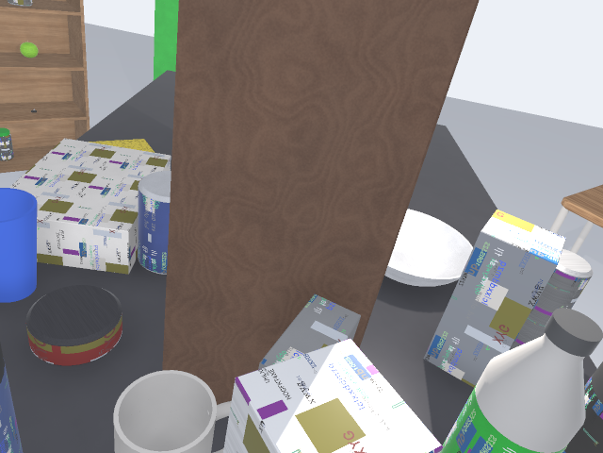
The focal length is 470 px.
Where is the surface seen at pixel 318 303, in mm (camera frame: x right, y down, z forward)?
(13, 55, 339)

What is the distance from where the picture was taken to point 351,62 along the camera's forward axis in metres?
0.275

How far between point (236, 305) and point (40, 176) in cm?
38.8

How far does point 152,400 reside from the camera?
34.9 cm

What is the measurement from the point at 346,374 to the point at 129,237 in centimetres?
39.0

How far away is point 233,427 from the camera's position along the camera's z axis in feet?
0.762

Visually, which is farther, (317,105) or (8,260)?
(8,260)

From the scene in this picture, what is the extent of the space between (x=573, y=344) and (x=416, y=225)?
1.541 ft

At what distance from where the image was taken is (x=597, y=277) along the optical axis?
2.217 metres

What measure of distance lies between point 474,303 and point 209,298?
275 mm

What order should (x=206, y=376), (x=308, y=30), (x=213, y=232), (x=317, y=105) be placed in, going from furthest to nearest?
(x=206, y=376) > (x=213, y=232) > (x=317, y=105) > (x=308, y=30)

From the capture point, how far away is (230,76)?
0.911 feet

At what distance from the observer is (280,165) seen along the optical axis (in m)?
0.308

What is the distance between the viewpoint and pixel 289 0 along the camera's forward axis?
25.7 centimetres

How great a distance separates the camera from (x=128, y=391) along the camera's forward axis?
0.321 meters

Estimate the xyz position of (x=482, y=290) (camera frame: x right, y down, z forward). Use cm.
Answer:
(18.1, 6.4, 47.2)

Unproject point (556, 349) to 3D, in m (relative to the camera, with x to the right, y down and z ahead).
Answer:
(0.161, 0.078, 0.299)

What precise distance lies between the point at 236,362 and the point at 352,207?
0.176 metres

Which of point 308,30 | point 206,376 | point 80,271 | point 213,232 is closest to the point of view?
point 308,30

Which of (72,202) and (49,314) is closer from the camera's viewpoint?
(49,314)

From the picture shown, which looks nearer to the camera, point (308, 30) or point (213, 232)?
point (308, 30)

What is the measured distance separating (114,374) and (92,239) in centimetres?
17.0

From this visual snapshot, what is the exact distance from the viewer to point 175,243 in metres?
0.338
